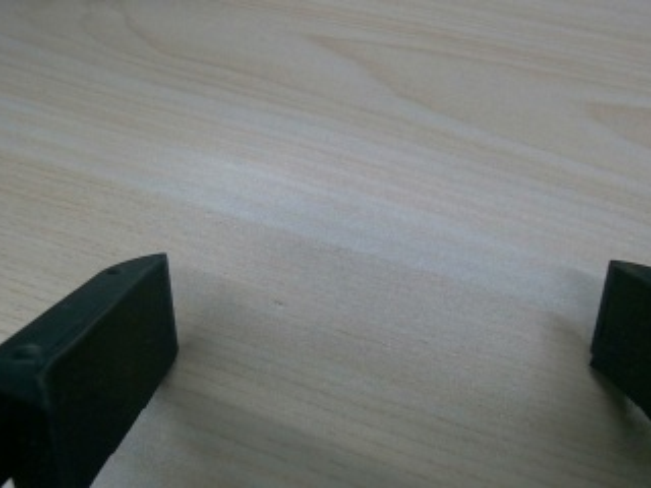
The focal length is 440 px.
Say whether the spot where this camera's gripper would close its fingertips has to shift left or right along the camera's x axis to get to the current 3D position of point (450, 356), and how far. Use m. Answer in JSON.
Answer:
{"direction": "right", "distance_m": 0.023}

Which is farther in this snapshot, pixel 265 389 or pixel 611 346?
pixel 265 389

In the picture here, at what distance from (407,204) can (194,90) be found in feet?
0.325

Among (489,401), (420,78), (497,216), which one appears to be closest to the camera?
(489,401)

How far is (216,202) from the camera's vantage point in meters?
0.154

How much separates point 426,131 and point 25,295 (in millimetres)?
147

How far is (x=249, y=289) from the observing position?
0.453ft

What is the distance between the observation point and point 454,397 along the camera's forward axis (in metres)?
0.121

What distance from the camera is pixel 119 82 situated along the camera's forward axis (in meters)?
0.184

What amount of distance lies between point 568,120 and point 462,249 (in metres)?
0.075

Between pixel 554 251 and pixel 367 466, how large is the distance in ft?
0.293

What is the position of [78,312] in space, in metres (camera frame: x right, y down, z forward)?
(-0.038, 0.010, 0.069)

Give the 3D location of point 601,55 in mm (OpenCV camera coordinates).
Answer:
(120, -82, 187)

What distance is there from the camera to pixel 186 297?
13.7cm

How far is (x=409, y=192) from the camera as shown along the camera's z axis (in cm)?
15.4

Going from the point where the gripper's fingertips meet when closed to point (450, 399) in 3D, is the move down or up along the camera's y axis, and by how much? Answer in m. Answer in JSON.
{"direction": "down", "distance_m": 0.036}

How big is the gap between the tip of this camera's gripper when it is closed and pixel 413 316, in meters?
0.029

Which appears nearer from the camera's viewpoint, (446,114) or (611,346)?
(611,346)

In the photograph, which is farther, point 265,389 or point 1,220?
point 1,220

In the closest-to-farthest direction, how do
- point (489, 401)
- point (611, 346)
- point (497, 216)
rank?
1. point (611, 346)
2. point (489, 401)
3. point (497, 216)

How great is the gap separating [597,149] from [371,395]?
0.411ft

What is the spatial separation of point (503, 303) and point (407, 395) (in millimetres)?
41

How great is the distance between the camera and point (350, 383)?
0.123 meters

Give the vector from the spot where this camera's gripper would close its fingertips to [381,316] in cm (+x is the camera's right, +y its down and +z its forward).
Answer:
(0.4, 1.5, 2.1)

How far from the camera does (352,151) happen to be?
0.164m

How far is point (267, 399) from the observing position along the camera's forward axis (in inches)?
4.80

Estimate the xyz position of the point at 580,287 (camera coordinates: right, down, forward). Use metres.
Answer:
(0.080, 0.014, 0.135)
